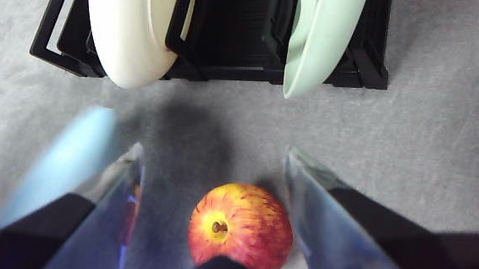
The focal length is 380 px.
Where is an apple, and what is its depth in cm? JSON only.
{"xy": [239, 222], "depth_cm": 26.1}
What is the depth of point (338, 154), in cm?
30.7
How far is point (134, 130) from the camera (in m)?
0.437
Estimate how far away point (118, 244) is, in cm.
10.9
